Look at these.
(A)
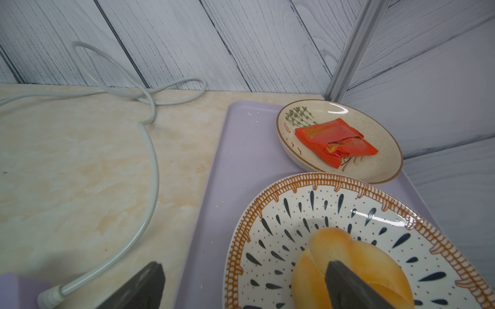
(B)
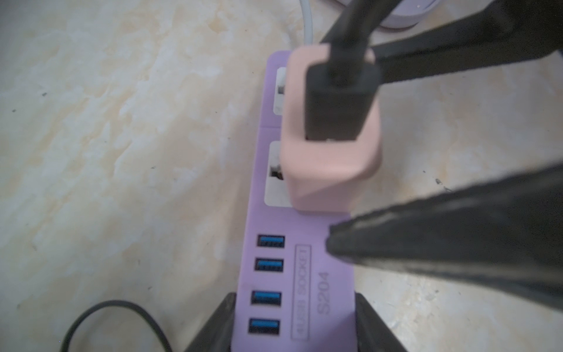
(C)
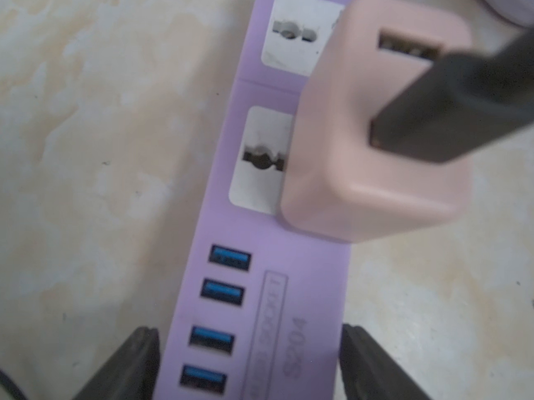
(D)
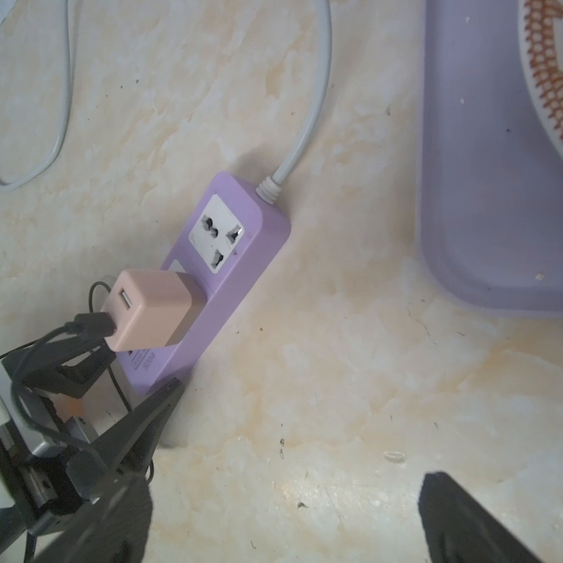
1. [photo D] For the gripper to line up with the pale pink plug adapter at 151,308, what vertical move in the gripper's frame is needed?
2 mm up.
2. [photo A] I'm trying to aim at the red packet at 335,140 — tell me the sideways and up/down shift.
125 mm right and 4 mm up.
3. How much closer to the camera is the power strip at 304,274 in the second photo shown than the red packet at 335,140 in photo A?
169 mm.
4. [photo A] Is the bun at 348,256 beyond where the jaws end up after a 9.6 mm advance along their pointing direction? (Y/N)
Y.
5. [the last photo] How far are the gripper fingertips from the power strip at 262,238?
120 mm.
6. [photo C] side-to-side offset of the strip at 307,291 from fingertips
20 mm right.
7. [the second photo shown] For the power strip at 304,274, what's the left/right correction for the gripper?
8 mm right.
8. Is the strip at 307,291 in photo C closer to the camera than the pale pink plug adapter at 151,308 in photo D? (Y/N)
Y.
